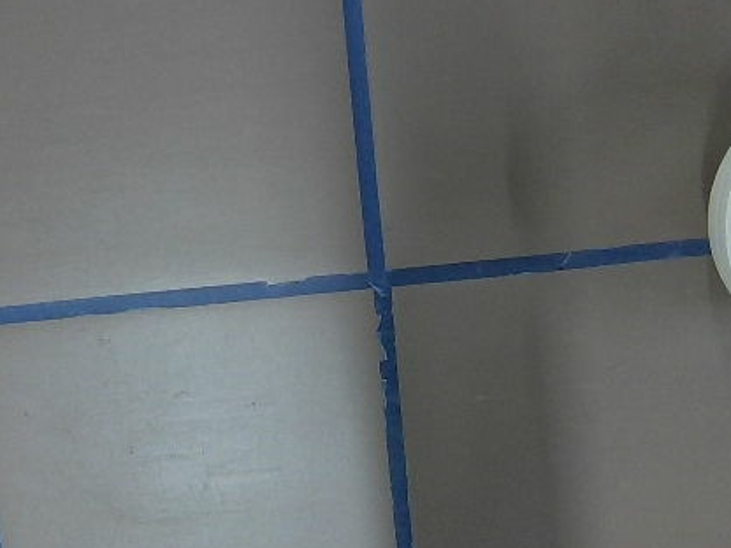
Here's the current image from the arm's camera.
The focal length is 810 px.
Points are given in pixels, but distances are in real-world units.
So how far is the point at (484, 153) from the point at (408, 230)?
59 mm.
For this image, determine the depth of the point at (656, 257).
456 mm.
The point at (74, 157) — depth?
440 mm.
How distant is the point at (299, 90) from the point at (656, 257)?
217 mm.
How far are the point at (74, 157) and the point at (137, 490) from each other?
194 mm.
does the point at (137, 490) sit further than 200 mm away from the lens
Yes.
